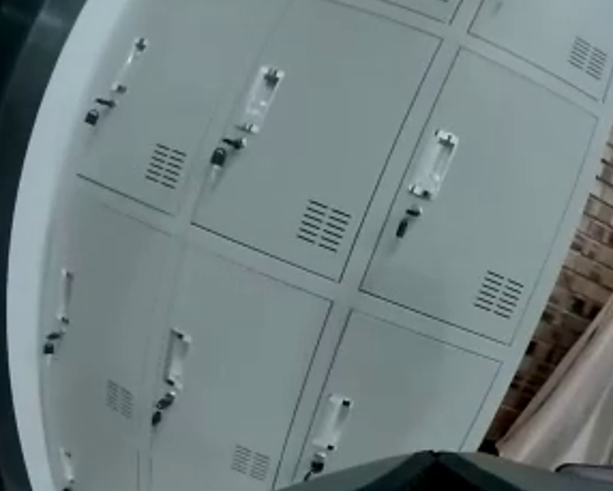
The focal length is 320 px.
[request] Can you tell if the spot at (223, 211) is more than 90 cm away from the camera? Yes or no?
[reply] no
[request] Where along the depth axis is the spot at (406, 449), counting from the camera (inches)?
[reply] 18.3
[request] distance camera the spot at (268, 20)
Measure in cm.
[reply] 51.8
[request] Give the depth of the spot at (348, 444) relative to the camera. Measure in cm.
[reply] 49.2
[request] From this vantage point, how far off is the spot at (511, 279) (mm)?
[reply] 415
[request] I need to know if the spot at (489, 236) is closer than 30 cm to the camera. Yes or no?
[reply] no
